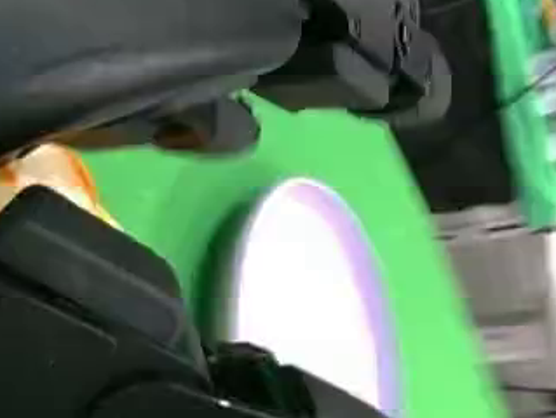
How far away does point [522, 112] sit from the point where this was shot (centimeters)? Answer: Roughly 103.6 centimeters.
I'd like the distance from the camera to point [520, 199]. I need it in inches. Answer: Roughly 44.5 inches.
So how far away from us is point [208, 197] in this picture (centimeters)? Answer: Roughly 33.1 centimeters.
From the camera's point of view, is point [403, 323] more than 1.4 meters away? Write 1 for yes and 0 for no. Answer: 0
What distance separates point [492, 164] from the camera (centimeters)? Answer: Roughly 110.6 centimeters.
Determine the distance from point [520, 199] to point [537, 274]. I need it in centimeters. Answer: Roughly 38.0 centimeters.
